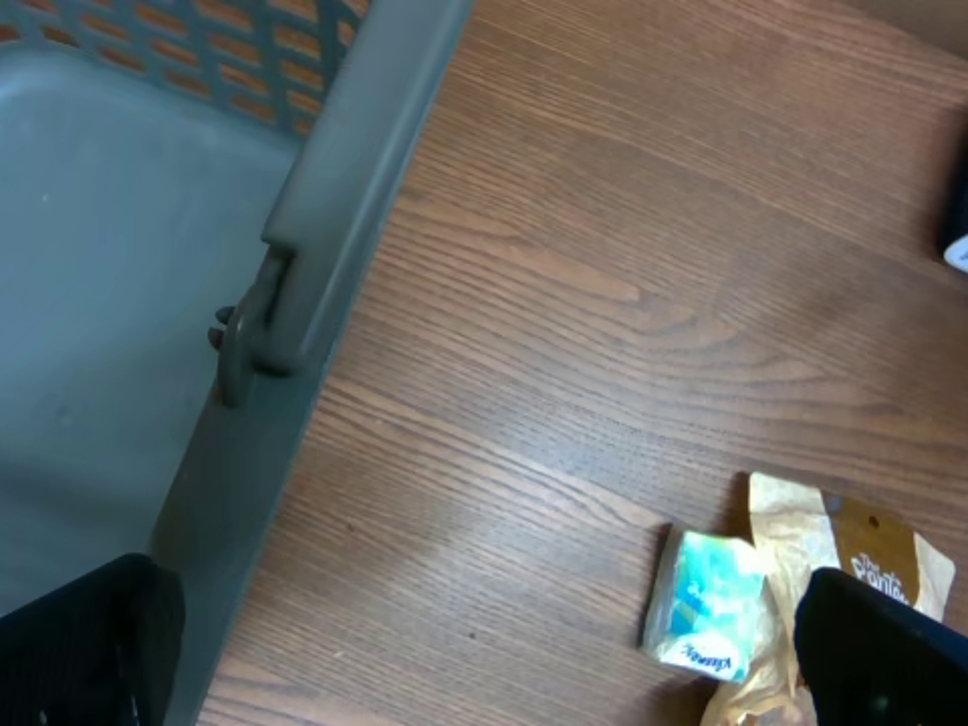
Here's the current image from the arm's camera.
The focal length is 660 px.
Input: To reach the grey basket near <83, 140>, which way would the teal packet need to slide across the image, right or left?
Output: left
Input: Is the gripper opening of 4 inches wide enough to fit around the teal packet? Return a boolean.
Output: true
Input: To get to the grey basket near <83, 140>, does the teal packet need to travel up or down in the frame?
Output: up
